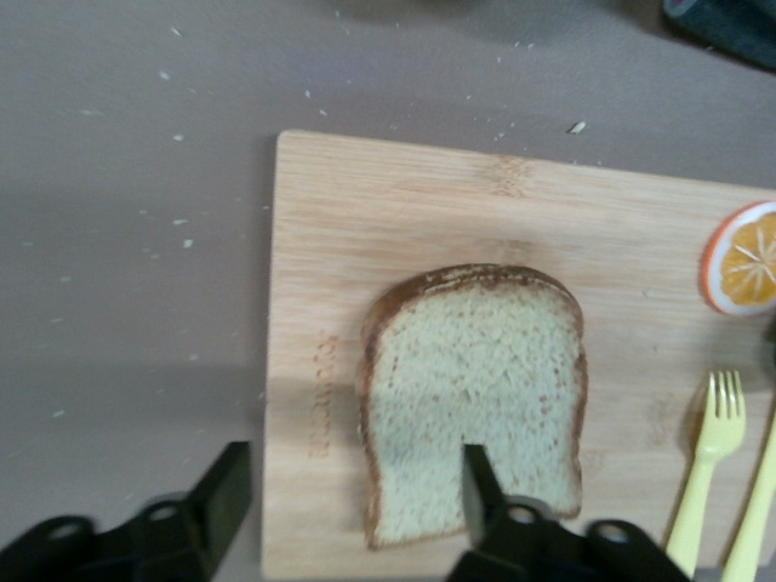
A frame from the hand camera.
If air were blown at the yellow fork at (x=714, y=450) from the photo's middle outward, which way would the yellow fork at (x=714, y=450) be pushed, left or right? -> right
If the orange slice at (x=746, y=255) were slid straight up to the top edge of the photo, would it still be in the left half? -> no
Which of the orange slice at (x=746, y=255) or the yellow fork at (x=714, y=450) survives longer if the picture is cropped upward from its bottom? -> the orange slice
